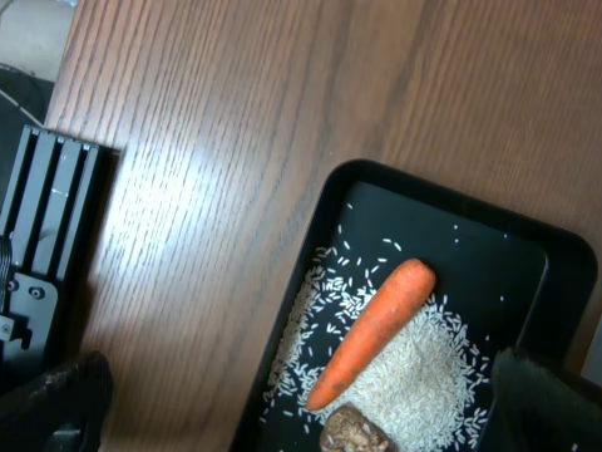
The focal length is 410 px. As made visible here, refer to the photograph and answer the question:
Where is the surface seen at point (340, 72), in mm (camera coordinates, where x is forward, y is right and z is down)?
(298, 29, -113)

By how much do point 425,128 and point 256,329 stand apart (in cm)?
19.6

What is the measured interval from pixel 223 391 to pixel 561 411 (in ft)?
0.922

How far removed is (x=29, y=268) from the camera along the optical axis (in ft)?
0.936

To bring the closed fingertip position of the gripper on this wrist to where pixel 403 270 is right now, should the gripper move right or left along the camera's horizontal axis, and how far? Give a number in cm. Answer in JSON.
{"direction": "right", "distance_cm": 7.0}

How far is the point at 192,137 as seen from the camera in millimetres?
305

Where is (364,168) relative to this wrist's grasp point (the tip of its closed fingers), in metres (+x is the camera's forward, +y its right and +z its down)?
(0.188, 0.045, -0.074)

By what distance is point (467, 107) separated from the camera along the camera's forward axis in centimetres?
29.5

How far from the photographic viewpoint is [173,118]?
0.305 m

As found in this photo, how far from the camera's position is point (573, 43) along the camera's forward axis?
0.291 meters

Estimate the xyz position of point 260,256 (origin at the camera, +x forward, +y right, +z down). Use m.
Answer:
(0.308, -0.031, 0.023)

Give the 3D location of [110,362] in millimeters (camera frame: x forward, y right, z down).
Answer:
(317, -149, 106)

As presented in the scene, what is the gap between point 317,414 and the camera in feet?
1.014

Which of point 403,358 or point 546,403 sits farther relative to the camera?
point 403,358

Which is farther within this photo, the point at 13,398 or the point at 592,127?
the point at 592,127

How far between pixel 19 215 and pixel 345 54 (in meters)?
0.257

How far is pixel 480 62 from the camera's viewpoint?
0.963ft

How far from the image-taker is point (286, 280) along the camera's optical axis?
309mm

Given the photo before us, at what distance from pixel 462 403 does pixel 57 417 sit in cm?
29.7

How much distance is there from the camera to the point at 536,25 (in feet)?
0.955

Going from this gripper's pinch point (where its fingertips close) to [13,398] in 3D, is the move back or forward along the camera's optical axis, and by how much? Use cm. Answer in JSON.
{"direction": "back", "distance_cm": 2.7}

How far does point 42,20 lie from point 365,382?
1.238 metres

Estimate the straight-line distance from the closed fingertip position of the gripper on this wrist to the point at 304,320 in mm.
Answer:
215

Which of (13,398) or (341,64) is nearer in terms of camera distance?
(13,398)

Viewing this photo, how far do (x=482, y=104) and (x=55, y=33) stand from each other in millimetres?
1168
